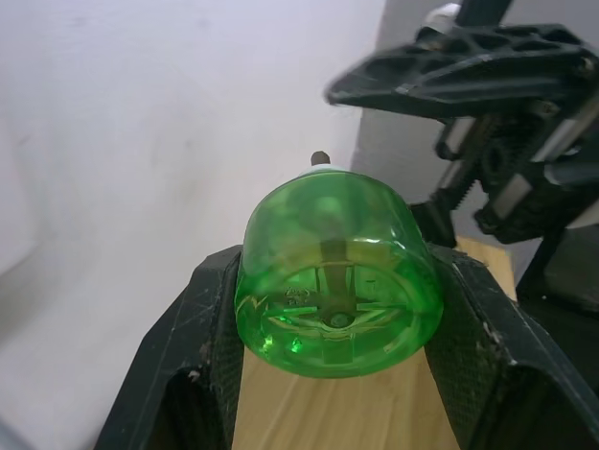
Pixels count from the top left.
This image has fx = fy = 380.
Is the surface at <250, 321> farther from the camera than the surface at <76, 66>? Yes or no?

No

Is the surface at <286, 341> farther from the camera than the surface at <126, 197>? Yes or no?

No

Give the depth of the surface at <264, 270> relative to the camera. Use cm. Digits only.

7.3

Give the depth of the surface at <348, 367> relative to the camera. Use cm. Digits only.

8.4

